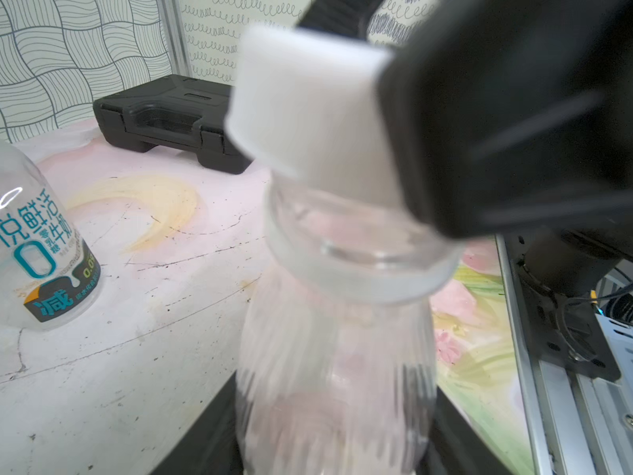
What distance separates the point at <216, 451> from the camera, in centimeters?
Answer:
6.7cm, roughly.
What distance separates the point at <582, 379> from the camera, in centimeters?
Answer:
22.4cm, roughly.
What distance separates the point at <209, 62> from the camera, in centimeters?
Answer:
65.2cm, roughly.
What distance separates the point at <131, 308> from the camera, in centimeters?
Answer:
24.6cm, roughly.
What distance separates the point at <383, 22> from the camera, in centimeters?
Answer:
47.0cm, roughly.
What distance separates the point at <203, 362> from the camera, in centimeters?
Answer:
21.7cm, roughly.
